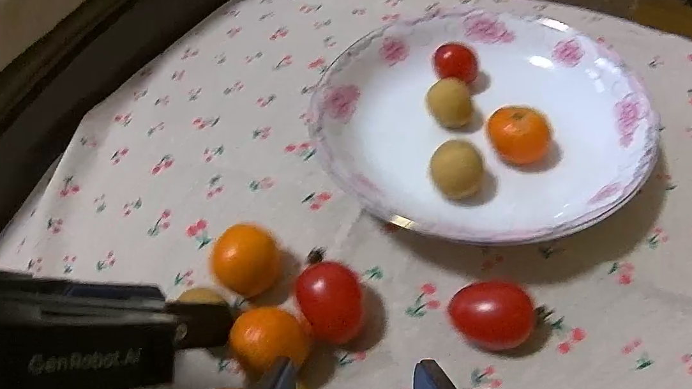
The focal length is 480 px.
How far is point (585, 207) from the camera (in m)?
0.201
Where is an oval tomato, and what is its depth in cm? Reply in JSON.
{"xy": [491, 314], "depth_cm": 18.1}
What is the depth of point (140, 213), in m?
0.277
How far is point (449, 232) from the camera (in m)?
0.191
